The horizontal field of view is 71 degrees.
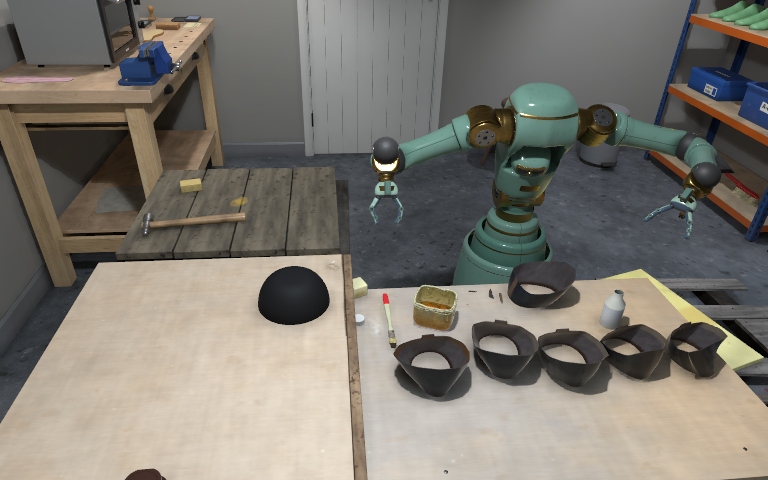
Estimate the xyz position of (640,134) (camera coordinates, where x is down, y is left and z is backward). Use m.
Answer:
(-0.297, -0.721, -1.513)

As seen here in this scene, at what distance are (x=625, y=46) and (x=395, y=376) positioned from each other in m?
3.156

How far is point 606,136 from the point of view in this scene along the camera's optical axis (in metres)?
1.513

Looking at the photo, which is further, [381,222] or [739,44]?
[739,44]

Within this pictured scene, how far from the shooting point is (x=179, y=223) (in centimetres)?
165.5

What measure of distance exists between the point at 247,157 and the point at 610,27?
249.0 cm

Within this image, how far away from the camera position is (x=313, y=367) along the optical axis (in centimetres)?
113.3

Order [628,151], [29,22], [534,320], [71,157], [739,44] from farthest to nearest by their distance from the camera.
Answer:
[628,151]
[739,44]
[71,157]
[29,22]
[534,320]

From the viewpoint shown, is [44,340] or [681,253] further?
[681,253]

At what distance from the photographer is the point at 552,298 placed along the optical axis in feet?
4.623

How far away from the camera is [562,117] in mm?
1452

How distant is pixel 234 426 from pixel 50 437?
32.5 centimetres

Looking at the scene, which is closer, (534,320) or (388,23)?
(534,320)

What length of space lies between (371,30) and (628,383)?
2683mm

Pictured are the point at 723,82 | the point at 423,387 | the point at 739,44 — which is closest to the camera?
the point at 423,387

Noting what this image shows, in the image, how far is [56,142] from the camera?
2494 mm

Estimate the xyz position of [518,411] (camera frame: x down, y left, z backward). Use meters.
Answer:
(0.364, -0.286, -1.143)

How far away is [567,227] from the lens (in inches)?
115.13

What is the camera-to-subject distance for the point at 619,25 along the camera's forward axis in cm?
341.2

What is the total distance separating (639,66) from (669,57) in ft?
0.659

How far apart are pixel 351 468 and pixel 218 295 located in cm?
59.1

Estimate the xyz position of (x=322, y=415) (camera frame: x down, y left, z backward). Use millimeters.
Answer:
(335, 117, -1028)

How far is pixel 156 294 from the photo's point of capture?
4.354 ft
